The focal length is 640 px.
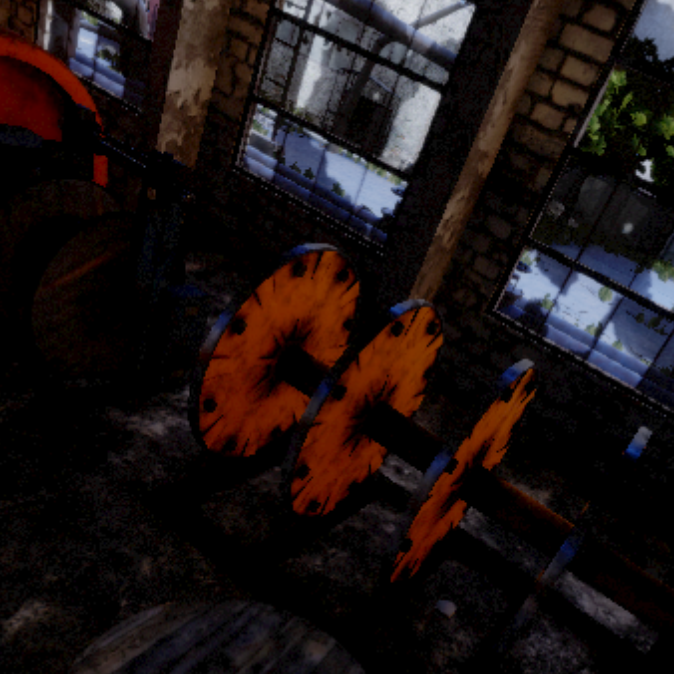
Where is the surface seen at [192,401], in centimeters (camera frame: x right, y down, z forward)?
(-102, 50, 468)

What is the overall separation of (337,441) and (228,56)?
7113mm

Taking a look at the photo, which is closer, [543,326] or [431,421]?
[431,421]

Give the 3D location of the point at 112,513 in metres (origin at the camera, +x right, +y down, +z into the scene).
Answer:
(-1.66, 1.34, 4.77)

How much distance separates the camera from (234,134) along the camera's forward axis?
10109mm

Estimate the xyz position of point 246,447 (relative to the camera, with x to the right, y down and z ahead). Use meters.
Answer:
(-0.77, 1.00, 5.56)

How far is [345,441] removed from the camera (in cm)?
485

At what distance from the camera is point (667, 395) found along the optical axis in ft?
33.1

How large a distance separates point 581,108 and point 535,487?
14.2 feet

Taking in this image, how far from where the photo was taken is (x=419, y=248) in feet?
25.6

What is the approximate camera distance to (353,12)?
889 inches

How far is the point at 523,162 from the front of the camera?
7818mm

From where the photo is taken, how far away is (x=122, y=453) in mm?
5462

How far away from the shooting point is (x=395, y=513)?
598cm

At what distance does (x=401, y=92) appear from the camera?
34285 millimetres

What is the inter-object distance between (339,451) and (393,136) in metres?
31.9

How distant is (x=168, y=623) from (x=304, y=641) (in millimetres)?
718

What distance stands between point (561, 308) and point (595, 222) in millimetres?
30429

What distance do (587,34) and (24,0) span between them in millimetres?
9261
